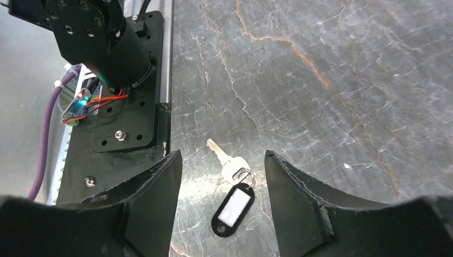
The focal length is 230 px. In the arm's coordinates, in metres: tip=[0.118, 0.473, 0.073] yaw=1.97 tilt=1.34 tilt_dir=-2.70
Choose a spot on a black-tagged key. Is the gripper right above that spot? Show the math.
Black-tagged key: at (238, 202)
Where the gripper would land: (235, 179)
Gap right in the image ≈ 0.002 m
Gap up in the image ≈ -0.019 m
Image right, in the arm's axes = (cos(yaw), sin(yaw)) = (cos(1.97), sin(1.97)) = (-0.389, 0.921)
Image up, in the arm's axes = (-sin(yaw), cos(yaw)) = (-0.921, -0.389)
Move = gap right × image right + gap up × image up = 0.002 × (-0.389, 0.921) + (-0.019) × (-0.921, -0.389) = (0.017, 0.009) m
New position = tip + move = (0.118, 0.473) + (0.017, 0.009) = (0.135, 0.482) m
Length of the move = √(0.017² + 0.009²) = 0.019 m
Lined up (within 0.02 m)? 0.019 < 0.02, so yes
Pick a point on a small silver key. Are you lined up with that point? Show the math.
Small silver key: at (233, 164)
Where the gripper would land: (235, 179)
Gap right in the image ≈ -0.002 m
Gap up in the image ≈ 0.014 m
Image right, in the arm's axes = (cos(yaw), sin(yaw)) = (cos(1.97), sin(1.97)) = (-0.389, 0.921)
Image up, in the arm's axes = (-sin(yaw), cos(yaw)) = (-0.921, -0.389)
Move = gap right × image right + gap up × image up = -0.002 × (-0.389, 0.921) + 0.014 × (-0.921, -0.389) = (-0.012, -0.007) m
New position = tip + move = (0.118, 0.473) + (-0.012, -0.007) = (0.106, 0.466) m
Length of the move = √((-0.012)² + (-0.007)²) = 0.014 m
Lined up (within 0.02 m)? 0.014 < 0.02, so yes
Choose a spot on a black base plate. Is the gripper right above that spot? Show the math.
Black base plate: at (127, 115)
Where the gripper would land: (235, 179)
Gap right in the image ≈ -0.114 m
Gap up in the image ≈ 0.071 m
Image right, in the arm's axes = (cos(yaw), sin(yaw)) = (cos(1.97), sin(1.97)) = (-0.389, 0.921)
Image up, in the arm's axes = (-sin(yaw), cos(yaw)) = (-0.921, -0.389)
Move = gap right × image right + gap up × image up = -0.114 × (-0.389, 0.921) + 0.071 × (-0.921, -0.389) = (-0.021, -0.133) m
New position = tip + move = (0.118, 0.473) + (-0.021, -0.133) = (0.097, 0.340) m
Length of the move = √((-0.021)² + (-0.133)²) = 0.135 m
Lined up (within 0.02 m)? 0.135 ≥ 0.02, so no
